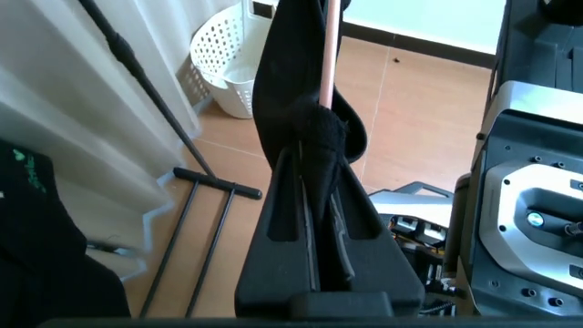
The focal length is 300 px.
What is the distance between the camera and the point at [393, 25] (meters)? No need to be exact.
1.53 m.
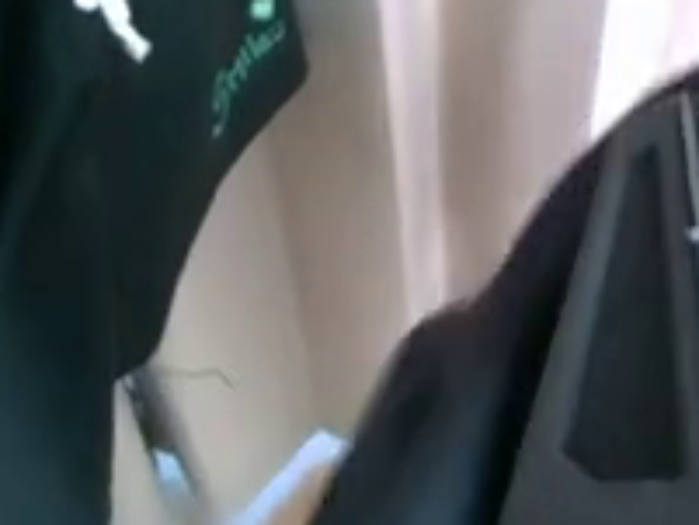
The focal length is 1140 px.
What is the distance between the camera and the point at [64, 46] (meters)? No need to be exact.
0.48 m.
